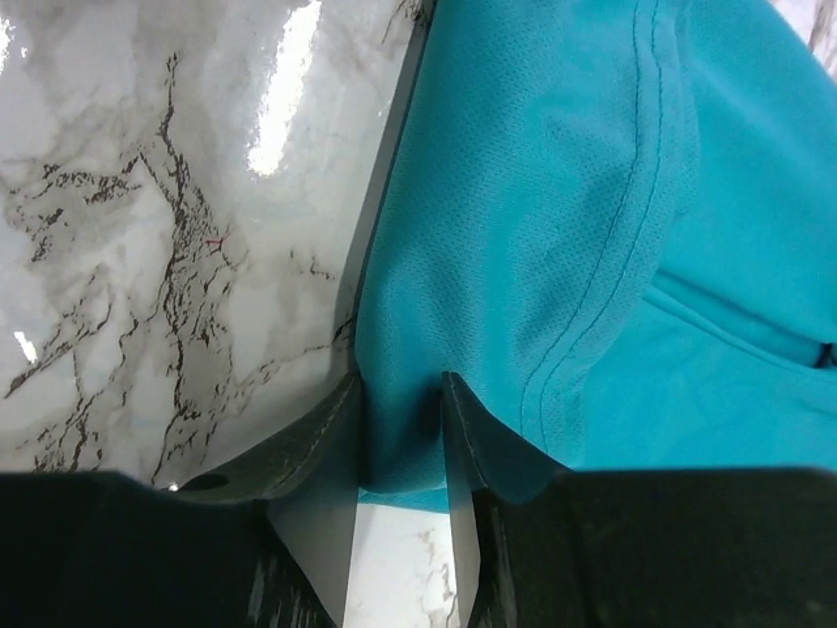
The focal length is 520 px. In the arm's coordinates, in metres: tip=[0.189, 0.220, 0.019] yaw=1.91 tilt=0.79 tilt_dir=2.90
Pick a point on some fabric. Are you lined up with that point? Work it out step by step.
Fabric: at (615, 170)
Going straight down, the gripper lands at: (401, 384)
Offset right in the image ≈ 0.054 m
Offset up in the image ≈ 0.059 m
Image right, in the arm's axes = (cos(yaw), sin(yaw)) = (cos(1.91), sin(1.91)) = (-0.333, 0.943)
Image up, in the arm's axes = (-sin(yaw), cos(yaw)) = (-0.943, -0.333)
Move = offset right * image right + offset up * image up = 0.054 * (-0.333, 0.943) + 0.059 * (-0.943, -0.333) = (-0.074, 0.031) m
Goal = tip + move = (0.189, 0.220) + (-0.074, 0.031) = (0.115, 0.251) m
Length of the move = sqrt((-0.074)^2 + 0.031^2) = 0.080 m
Lined up (within 0.02 m)? 0.080 >= 0.02, so no
